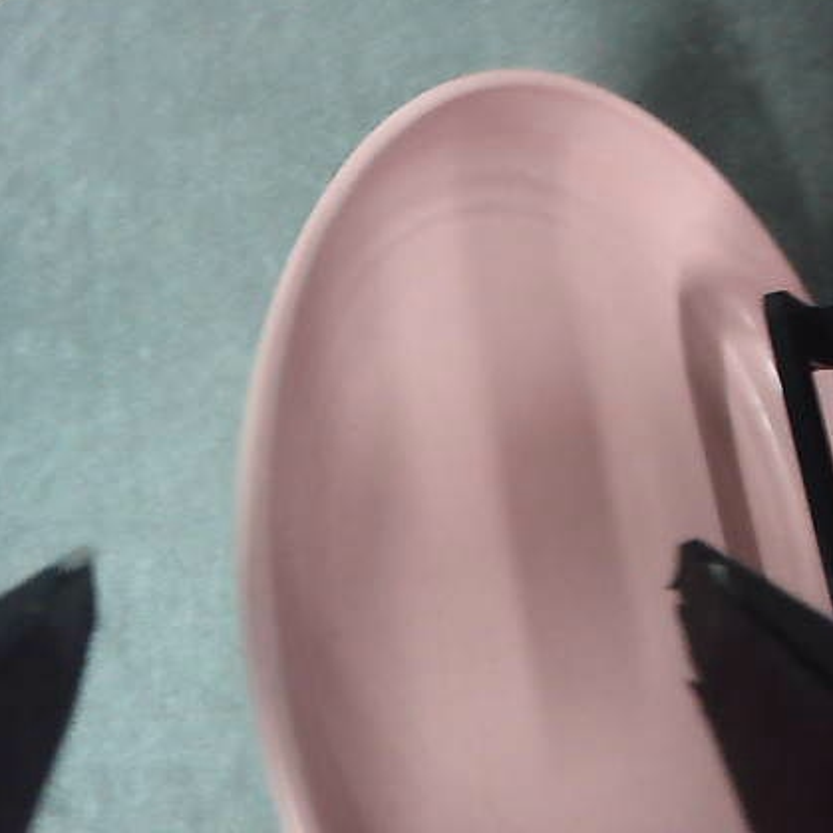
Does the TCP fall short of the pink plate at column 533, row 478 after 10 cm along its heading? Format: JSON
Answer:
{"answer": false}
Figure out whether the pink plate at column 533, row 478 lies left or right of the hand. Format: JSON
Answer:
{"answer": "right"}
